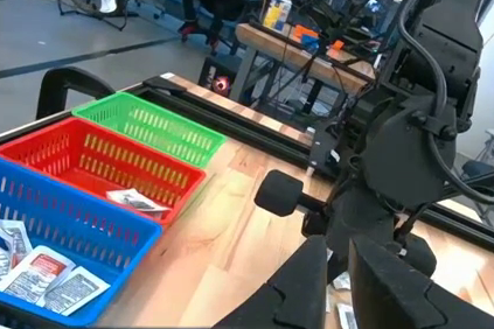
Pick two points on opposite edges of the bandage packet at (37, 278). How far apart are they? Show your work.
Real size ≈ 2.8 cm
Edges: (22, 262), (48, 289)
Size in pixels = √((48 − 22)² + (289 − 262)²) = 37 px
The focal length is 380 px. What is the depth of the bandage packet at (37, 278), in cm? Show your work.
Depth = focal length × real size ÷ size in pixels = 380 × 2.8 ÷ 37 = 28.8 cm
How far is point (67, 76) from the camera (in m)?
0.520
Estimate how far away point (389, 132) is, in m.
0.263
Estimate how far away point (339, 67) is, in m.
1.863
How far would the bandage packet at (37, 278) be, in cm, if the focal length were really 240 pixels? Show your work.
Depth = focal length × real size ÷ size in pixels = 240 × 2.8 ÷ 37 = 18.2 cm
